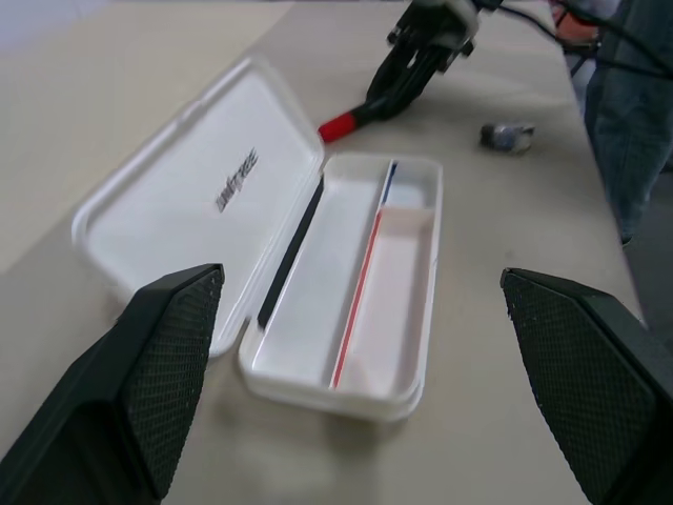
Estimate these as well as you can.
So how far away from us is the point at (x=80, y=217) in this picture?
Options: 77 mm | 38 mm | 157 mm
157 mm
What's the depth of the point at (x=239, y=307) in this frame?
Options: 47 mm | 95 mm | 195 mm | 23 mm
195 mm
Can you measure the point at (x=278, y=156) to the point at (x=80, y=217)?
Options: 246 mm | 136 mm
136 mm
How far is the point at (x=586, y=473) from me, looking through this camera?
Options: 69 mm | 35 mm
69 mm
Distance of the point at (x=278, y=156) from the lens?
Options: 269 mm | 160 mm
269 mm
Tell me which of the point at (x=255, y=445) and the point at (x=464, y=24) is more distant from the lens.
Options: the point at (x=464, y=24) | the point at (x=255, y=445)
the point at (x=464, y=24)
